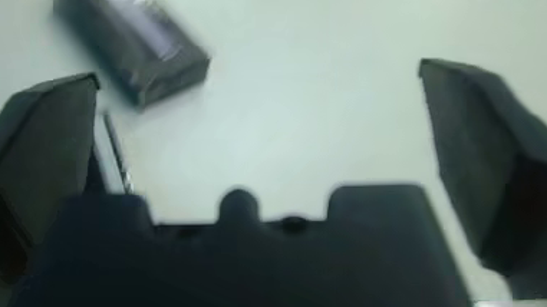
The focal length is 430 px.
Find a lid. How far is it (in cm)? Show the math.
Pixel: (131, 33)
Endpoints: (94, 58), (160, 5)
Size in the image = √((160 - 94)² + (58 - 5)²) = 85 px
Actual size ≈ 5.9 cm
Depth = focal length · actual size / size in the image = 430 · 5.9 / 85 = 29.8 cm
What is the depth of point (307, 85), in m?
0.327
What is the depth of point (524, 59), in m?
0.423
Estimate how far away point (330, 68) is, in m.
0.346
